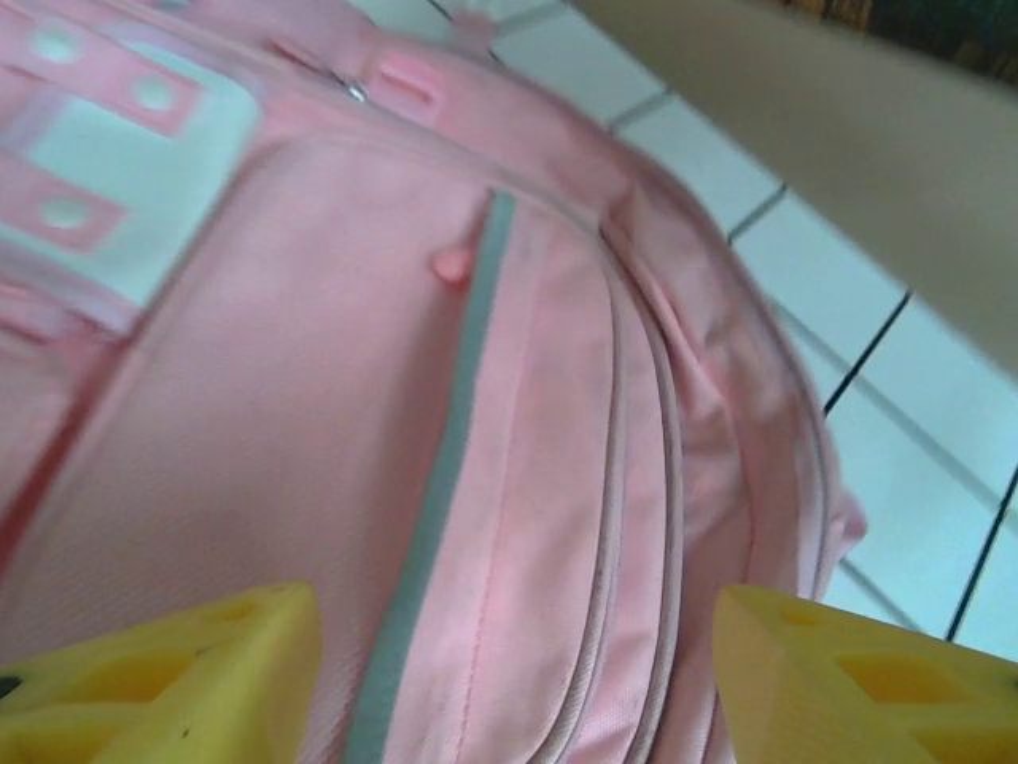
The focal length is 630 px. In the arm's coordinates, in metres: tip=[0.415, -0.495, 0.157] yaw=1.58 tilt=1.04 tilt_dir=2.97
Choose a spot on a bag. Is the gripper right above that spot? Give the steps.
Bag: at (361, 327)
Spot straight below the gripper: (425, 677)
Offset right in the picture ≈ -0.028 m
Offset up in the picture ≈ 0.105 m
Picture right, in the arm's axes = (cos(yaw), sin(yaw)) = (cos(1.58), sin(1.58)) = (-0.009, 1.000)
Picture up, in the arm's axes = (-sin(yaw), cos(yaw)) = (-1.000, -0.009)
Move = offset right × picture right + offset up × picture up = -0.028 × (-0.009, 1.000) + 0.105 × (-1.000, -0.009) = (-0.105, -0.029) m
New position = tip + move = (0.415, -0.495) + (-0.105, -0.029) = (0.310, -0.524) m
Distance to move = √((-0.105)² + (-0.029)²) = 0.109 m
Lined up (within 0.02 m)? 0.109 ≥ 0.02, so no
